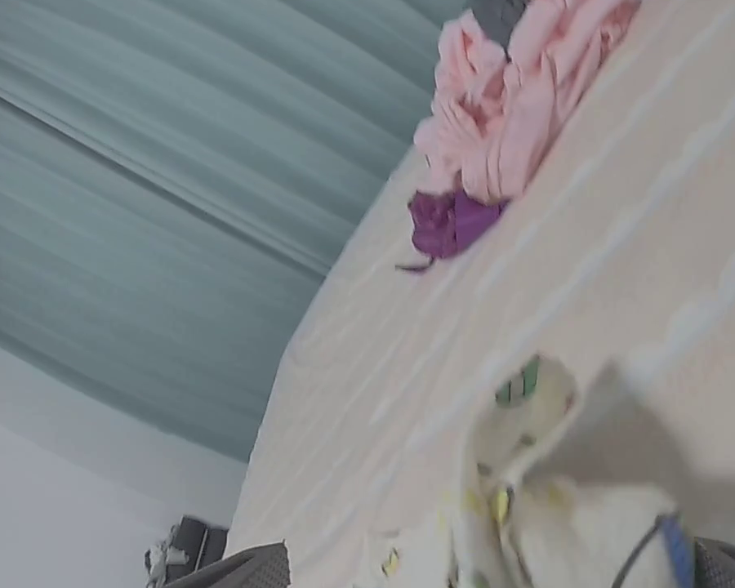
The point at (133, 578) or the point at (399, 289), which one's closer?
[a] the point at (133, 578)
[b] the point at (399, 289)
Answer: [b] the point at (399, 289)
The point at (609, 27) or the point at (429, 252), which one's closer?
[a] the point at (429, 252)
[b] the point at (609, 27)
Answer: [b] the point at (609, 27)
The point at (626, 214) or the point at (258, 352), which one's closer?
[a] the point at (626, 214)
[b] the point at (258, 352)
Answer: [a] the point at (626, 214)
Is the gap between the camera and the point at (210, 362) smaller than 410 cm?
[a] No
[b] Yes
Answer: [b] Yes
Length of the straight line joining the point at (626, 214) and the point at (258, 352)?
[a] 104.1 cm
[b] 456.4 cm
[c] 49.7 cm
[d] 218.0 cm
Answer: [d] 218.0 cm
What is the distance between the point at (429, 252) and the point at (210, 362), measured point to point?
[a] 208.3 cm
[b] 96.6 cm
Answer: [a] 208.3 cm
